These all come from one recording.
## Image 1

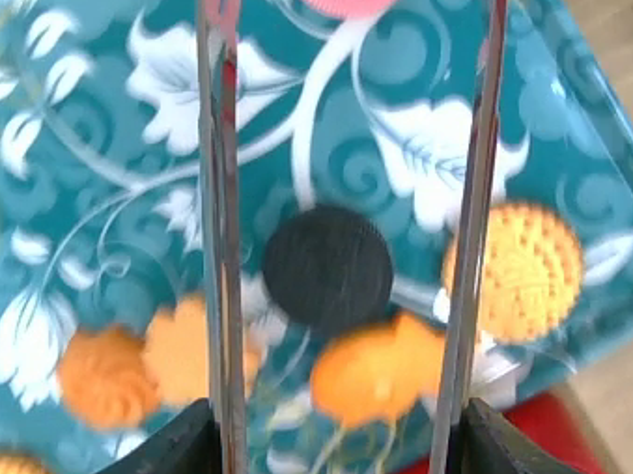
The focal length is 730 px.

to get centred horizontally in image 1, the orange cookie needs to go left.
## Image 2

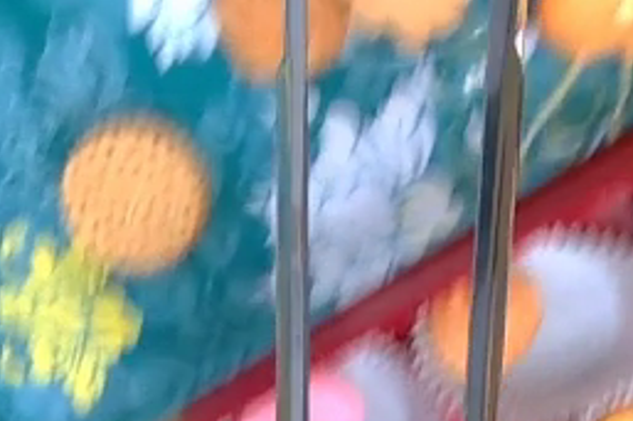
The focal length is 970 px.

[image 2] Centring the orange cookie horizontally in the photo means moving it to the right.
